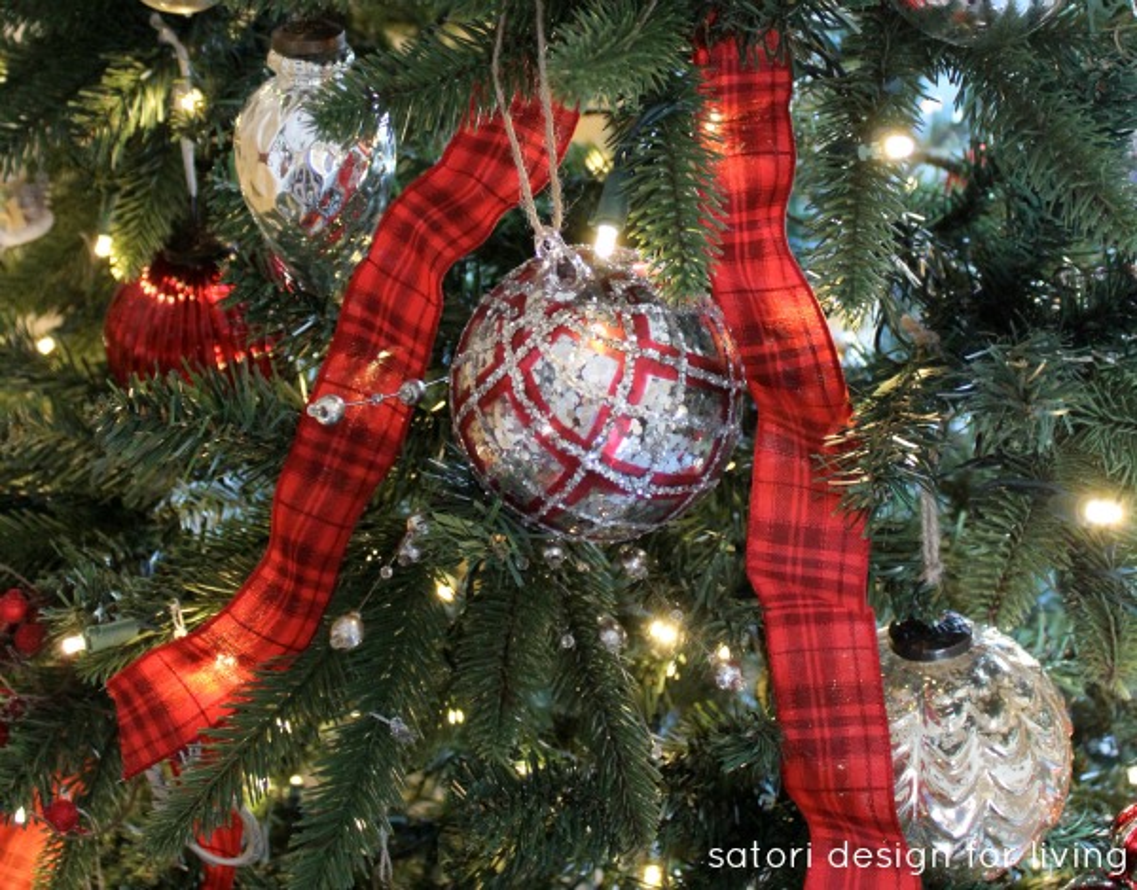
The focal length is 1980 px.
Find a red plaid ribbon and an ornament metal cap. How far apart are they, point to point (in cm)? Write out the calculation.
Red plaid ribbon: pixel (342, 449), depth ≈ 67.9 cm
Ornament metal cap: pixel (931, 639), depth ≈ 68.2 cm
Gap in the image plane ≈ 21.3 cm
Depth gap = 68.2 - 67.9 = 0.3 cm
Distance = √(gap in the image plane² + depth gap²) = √(21.3² + 0.3²) = 21.3 cm
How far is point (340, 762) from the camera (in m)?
0.661
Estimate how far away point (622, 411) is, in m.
0.619
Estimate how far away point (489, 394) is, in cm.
63.0
